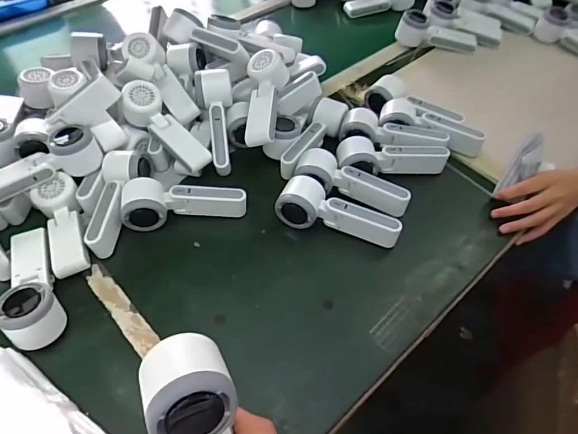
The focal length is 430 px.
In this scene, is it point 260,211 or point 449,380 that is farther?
point 449,380

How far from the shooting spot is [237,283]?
1.787 ft

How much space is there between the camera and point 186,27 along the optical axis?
71.7cm

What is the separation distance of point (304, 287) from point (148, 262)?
0.208 meters

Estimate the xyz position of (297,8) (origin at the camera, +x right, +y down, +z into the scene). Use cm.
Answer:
(2.1, -50.8, 104.0)

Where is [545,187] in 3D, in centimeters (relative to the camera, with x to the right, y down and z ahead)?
(34.7, -4.0, 57.7)

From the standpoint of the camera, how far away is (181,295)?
1.753ft

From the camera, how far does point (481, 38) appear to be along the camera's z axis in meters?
0.881

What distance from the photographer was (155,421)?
0.259 meters

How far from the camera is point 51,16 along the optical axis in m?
1.049

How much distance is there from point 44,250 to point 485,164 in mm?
679

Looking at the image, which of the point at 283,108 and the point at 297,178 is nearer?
the point at 297,178

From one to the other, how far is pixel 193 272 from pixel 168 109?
0.275 m

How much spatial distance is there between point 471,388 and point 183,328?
0.844m

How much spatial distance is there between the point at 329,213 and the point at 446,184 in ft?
0.648

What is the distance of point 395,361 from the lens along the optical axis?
47.9cm

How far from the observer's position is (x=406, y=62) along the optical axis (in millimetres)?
873

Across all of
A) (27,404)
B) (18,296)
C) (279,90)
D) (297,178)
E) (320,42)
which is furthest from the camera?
(320,42)

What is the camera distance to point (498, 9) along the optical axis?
3.039 feet

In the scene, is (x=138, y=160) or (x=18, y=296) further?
(x=138, y=160)

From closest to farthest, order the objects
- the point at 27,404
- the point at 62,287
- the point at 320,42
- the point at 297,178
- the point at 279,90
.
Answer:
the point at 27,404 → the point at 62,287 → the point at 297,178 → the point at 279,90 → the point at 320,42

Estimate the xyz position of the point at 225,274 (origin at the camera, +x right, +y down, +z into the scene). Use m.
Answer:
(-0.083, 0.075, 0.554)

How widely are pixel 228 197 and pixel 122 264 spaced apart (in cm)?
16.4
